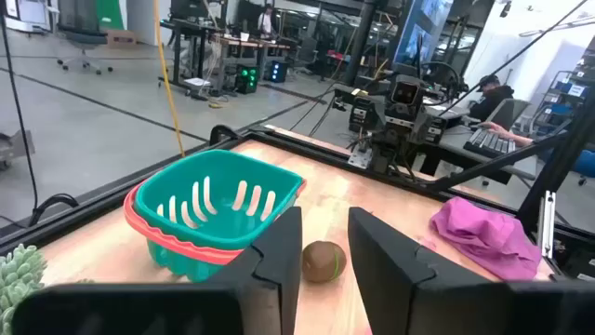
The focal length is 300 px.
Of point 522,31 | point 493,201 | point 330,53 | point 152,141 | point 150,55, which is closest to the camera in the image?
point 493,201

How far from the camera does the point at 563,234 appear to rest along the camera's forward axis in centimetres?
69.1

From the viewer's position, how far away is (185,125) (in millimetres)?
2809

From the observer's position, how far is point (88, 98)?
2.94m

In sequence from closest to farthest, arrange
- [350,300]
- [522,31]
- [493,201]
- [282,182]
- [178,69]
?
[350,300] → [282,182] → [493,201] → [522,31] → [178,69]

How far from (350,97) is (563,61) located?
10.298 ft

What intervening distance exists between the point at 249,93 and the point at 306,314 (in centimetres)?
432.8

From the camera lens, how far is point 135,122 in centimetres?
272.3

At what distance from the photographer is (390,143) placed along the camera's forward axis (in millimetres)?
753

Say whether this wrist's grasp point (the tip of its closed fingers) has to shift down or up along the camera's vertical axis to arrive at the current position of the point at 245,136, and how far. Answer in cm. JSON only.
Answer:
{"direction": "up", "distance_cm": 11.0}

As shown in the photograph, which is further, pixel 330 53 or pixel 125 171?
pixel 330 53

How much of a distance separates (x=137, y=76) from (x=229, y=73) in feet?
4.09

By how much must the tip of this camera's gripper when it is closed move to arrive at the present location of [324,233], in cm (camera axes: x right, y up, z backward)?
(3.3, -8.8, -40.5)

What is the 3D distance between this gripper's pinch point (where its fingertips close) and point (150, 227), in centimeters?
25.5

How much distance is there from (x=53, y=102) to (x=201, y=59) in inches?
64.98

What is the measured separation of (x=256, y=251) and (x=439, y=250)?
0.55 m

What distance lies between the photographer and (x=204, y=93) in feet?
12.20

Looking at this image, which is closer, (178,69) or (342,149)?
(342,149)

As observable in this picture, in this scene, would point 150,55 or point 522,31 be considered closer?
point 522,31

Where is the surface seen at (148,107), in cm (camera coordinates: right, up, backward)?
(-154.0, 63.9, -304.8)

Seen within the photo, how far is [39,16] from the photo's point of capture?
158.73 inches

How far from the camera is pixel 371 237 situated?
81 millimetres

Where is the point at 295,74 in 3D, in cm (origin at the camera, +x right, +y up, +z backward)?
(-6.9, 146.3, -462.3)

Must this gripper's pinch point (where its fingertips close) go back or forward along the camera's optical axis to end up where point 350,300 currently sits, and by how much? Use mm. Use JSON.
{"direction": "forward", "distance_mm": 280}

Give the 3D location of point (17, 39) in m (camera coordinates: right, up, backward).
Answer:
(-3.771, 1.744, -3.992)

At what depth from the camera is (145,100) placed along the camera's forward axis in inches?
127.53

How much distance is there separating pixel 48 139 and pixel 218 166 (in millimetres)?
2343
